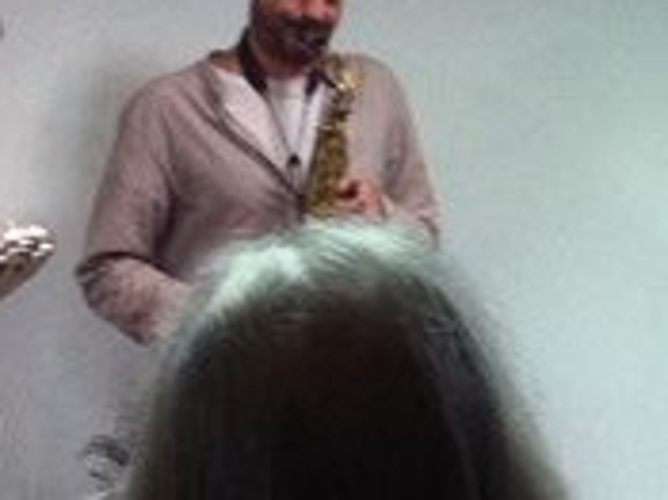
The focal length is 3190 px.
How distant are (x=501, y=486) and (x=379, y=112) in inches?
120

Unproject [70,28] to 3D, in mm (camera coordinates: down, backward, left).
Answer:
(-345, -5023, 409)

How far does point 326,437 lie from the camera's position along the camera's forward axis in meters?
1.56

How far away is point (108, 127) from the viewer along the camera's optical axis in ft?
16.5

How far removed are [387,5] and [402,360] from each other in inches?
145

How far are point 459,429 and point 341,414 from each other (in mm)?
61

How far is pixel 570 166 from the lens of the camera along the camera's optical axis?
5374 mm

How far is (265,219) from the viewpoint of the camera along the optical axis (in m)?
4.55

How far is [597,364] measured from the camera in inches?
214

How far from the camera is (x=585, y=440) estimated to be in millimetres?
5448

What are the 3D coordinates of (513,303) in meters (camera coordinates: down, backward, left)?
(0.09, -5.36, -0.30)

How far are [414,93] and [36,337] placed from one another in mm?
743

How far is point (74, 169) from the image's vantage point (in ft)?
16.5

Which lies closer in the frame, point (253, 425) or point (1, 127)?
point (253, 425)

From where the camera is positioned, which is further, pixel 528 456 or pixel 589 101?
pixel 589 101

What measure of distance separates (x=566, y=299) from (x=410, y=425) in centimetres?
385

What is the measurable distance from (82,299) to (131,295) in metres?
0.57

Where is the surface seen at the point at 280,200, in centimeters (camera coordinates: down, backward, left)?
(-7, -455, 8)

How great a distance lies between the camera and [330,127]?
4.52 m

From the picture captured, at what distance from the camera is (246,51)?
464cm
